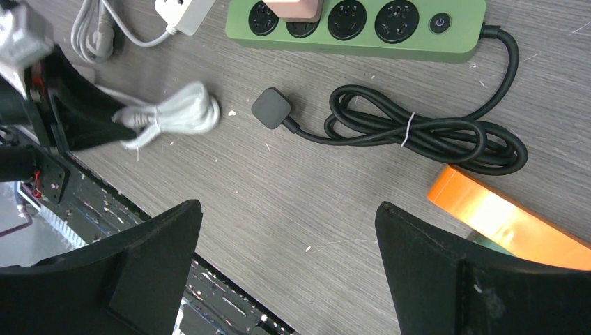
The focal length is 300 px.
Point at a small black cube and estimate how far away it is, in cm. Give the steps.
Location: (272, 106)
Opposite edges: (260, 121), (283, 95)
Size in pixels = sqrt((283 - 260)^2 + (121 - 95)^2) = 35 px
Physical size: about 3.5 cm
Distance from the camera = focal length * physical size / size in pixels = 300 * 3.5 / 35 = 30.0 cm
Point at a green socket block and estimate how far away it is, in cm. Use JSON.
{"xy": [448, 47], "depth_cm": 24.5}
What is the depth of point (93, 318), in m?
0.071
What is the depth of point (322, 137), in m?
0.323
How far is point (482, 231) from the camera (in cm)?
22.4
